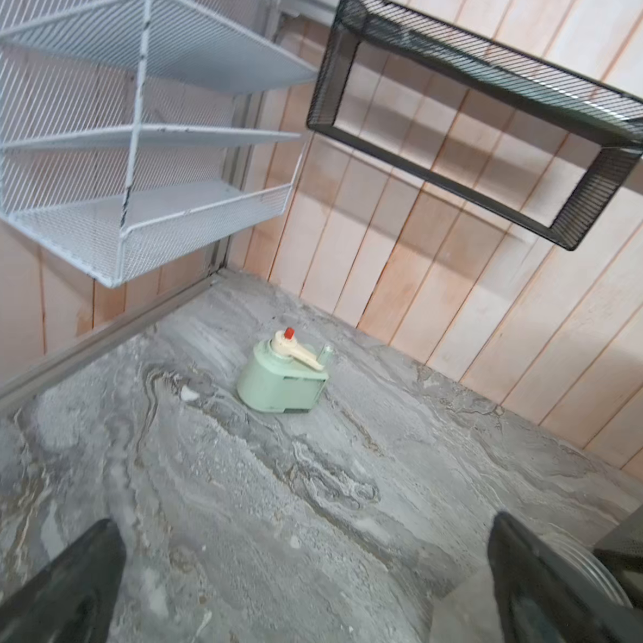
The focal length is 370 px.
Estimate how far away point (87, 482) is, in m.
0.292
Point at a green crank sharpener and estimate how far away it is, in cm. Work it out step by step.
Position in the image: (282, 379)
Edges: (267, 412), (300, 343)
Span in pixels = √((300 - 267)² + (412 - 343)²) = 76 px
Actual span ≈ 7.8 cm
Distance from the camera = focal length · actual span / span in pixels = 370 · 7.8 / 76 = 38.0 cm
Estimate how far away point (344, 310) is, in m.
0.651
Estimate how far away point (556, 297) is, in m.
0.555
